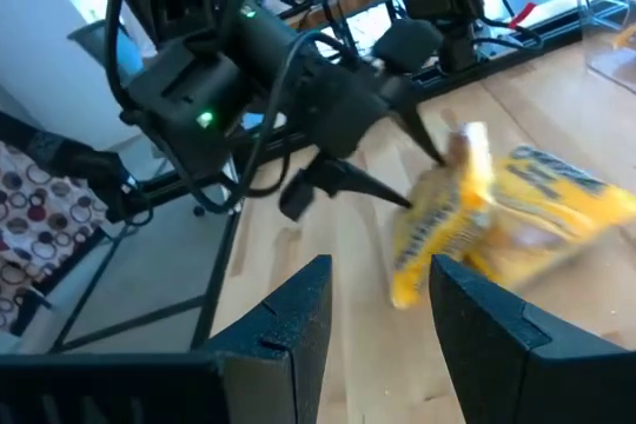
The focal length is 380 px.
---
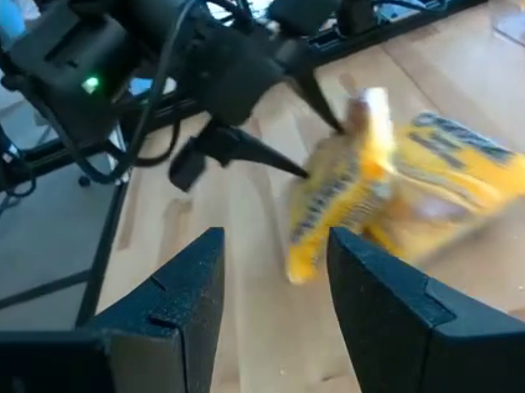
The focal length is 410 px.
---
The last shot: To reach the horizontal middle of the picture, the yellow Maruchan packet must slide left.
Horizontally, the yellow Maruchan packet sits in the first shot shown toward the right.
